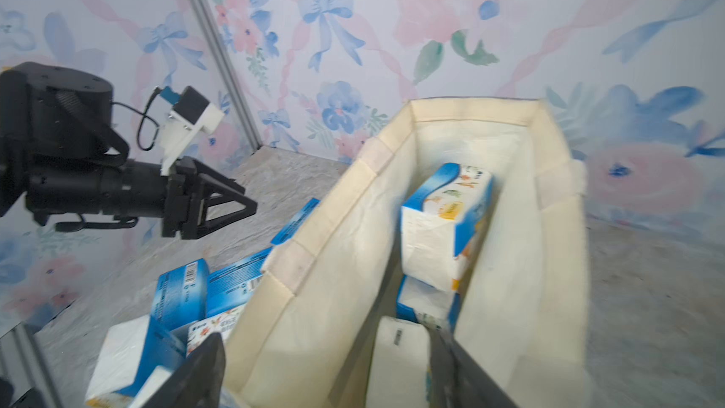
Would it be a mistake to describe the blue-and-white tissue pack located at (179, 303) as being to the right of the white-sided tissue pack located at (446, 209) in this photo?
yes
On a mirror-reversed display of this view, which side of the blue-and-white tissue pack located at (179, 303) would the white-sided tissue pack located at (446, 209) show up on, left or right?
left
